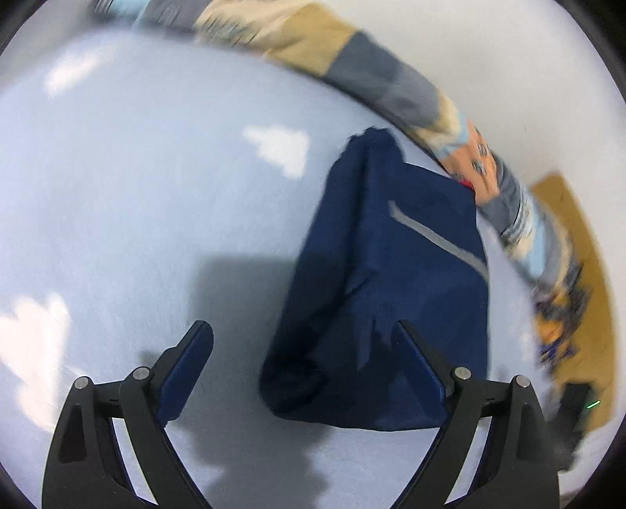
**How far does the point at (x=252, y=363) lie from the point of view of this shot?**
Around 140 millimeters.

**If I'm looking through this camera, how far away is the point at (x=182, y=114)?**
Close to 197 millimeters.

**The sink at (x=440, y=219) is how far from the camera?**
No sink in view, so I can't say.

**Give a pixel on a light blue bed sheet, and its distance along the optical axis in mm.**
(x=136, y=235), 136 millimeters

**Any idea how far the point at (x=249, y=277) is from the patchwork bolster at (x=372, y=74)?**
About 402 millimeters apart.

**Say the depth of the navy garment at (x=391, y=273).**
Its depth is about 187 millimeters.

